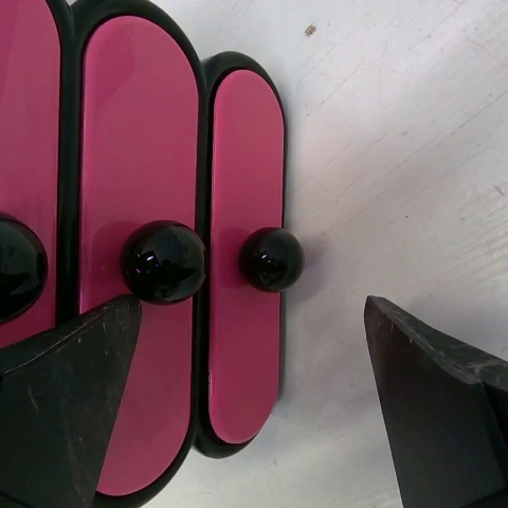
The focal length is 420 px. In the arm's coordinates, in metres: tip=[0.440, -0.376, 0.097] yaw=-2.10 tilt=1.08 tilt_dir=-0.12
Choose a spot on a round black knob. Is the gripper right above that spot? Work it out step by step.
Round black knob: pixel (163, 253)
Spot straight below the gripper: (345, 298)
Gap right in the picture ≈ -0.018 m
Gap up in the picture ≈ 0.017 m
Picture right, in the arm's axes = (cos(yaw), sin(yaw)) = (cos(-2.10), sin(-2.10)) = (-0.505, -0.863)
Picture up, in the arm's axes = (-sin(yaw), cos(yaw)) = (0.863, -0.505)
Move = gap right × picture right + gap up × picture up = -0.018 × (-0.505, -0.863) + 0.017 × (0.863, -0.505) = (0.024, 0.007) m
New position = tip + move = (0.440, -0.376) + (0.024, 0.007) = (0.464, -0.369) m
Length of the move = √(0.024² + 0.007²) = 0.025 m
Lined up (within 0.02 m)? 0.025 ≥ 0.02, so no
